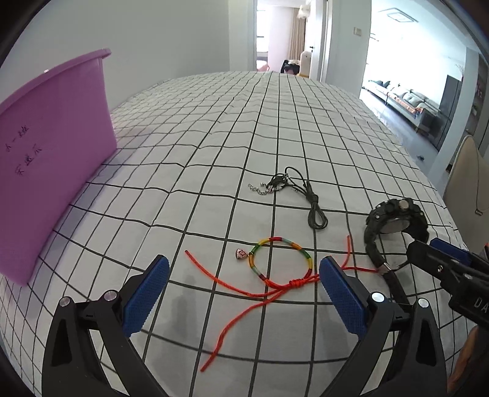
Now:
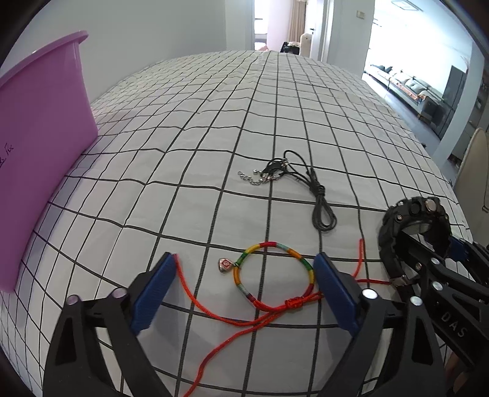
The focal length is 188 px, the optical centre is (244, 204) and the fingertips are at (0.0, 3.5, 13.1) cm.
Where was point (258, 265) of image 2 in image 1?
[267, 254]
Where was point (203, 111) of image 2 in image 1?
[215, 131]
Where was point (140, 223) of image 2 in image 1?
[166, 223]
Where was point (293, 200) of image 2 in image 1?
[292, 207]
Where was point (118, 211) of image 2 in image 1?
[145, 213]
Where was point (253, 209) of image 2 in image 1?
[261, 213]
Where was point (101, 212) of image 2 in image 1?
[128, 214]
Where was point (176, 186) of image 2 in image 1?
[197, 194]
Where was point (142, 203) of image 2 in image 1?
[167, 207]
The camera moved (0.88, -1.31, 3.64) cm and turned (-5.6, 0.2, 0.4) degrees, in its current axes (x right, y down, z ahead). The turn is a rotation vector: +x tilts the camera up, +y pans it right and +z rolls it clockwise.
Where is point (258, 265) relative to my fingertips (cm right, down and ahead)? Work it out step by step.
In image 1: (267, 254)
Lens distortion: small
Without the rotation = (267, 254) rotated by (5.6, -0.2, -0.4) degrees = (266, 235)
Disparity in y = 235 - 265 = -30 px
Pixels from centre = 235 - 204 = 31 px
Depth = (focal length × move down - pixels from centre × move ahead) / disparity = (188 × (-1.31) - 31 × 3.64) / (-30) = (-246.28 - 112.84) / (-30) = -359.12 / (-30) = 12.0 cm
Right of the camera = (x - centre x) × depth / focal length = (258 - 244) × 12.0 / 188 = 0.9 cm
Down from the camera = (y - centre y) × depth / focal length = (265 - 204) × 12.0 / 188 = 3.9 cm
From the fingertips = (right, down, depth) - fingertips = (0.9, 3.9, 12.0) - (0.0, 3.5, 13.1) = (0.9, 0.4, -1.1) cm
Would closing now pinch that exact spot? yes
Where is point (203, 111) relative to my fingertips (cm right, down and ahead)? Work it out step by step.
In image 1: (215, 131)
Lens distortion: too large to triangulate
Depth by eye ≈ 23.9 cm
Right of the camera ≈ -5.8 cm
Down from the camera ≈ -13.3 cm
From the fingertips = (right, down, depth) - fingertips = (-5.8, -13.3, 23.9) - (0.0, 3.5, 13.1) = (-5.8, -16.8, 10.8) cm
Would closing now pinch that exact spot? no
